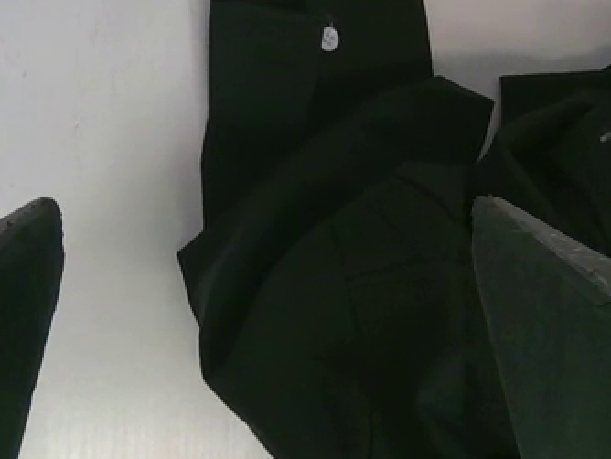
To bring the tool in line with the black garment located at column 333, row 297, nudge it right.
Along the tool axis, the black garment located at column 333, row 297 sits beyond the tool tip by 3.7 centimeters.
